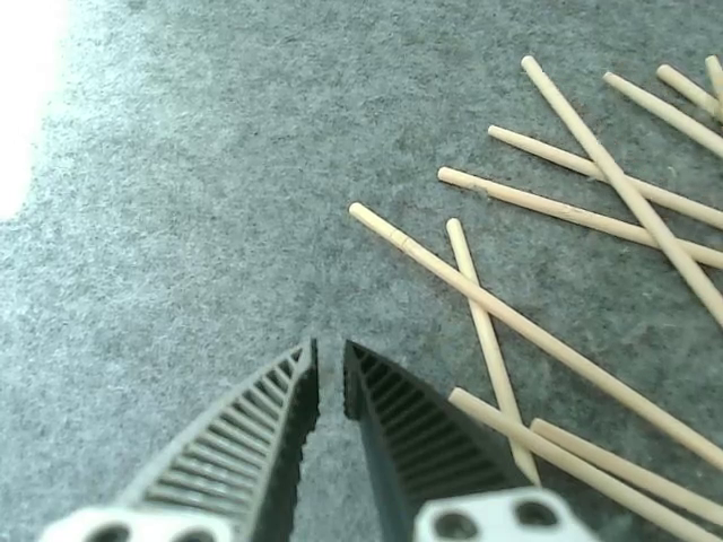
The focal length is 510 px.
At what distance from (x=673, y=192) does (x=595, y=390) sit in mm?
89

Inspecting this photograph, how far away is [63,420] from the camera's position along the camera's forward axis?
177 millimetres

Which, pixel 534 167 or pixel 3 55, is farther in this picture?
pixel 3 55

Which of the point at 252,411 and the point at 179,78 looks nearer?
the point at 252,411

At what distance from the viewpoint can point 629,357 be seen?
176 millimetres

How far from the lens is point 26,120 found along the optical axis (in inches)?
9.30

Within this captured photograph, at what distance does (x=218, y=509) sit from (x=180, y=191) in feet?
0.532

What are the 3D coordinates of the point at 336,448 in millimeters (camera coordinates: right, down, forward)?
(-8, 58, 168)

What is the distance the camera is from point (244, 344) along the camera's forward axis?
0.607 feet

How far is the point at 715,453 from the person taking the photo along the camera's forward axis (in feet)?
0.517

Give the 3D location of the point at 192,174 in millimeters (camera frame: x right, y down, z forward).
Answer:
(-71, -42, 219)

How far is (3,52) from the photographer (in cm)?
25.6

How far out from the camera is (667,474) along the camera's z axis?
0.160 m

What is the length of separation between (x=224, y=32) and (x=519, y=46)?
14.4 cm

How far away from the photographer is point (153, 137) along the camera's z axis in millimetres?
229

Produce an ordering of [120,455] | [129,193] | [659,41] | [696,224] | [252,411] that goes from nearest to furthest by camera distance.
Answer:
1. [252,411]
2. [120,455]
3. [696,224]
4. [129,193]
5. [659,41]

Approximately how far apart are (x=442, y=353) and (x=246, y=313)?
73mm

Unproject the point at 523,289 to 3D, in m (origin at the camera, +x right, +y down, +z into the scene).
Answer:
(0.061, 0.006, 0.188)

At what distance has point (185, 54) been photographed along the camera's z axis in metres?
0.250

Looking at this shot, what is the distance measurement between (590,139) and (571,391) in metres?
0.106

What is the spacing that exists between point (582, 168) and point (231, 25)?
183 mm

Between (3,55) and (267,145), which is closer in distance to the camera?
(267,145)

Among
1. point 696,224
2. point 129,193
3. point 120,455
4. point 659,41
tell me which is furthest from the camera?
point 659,41
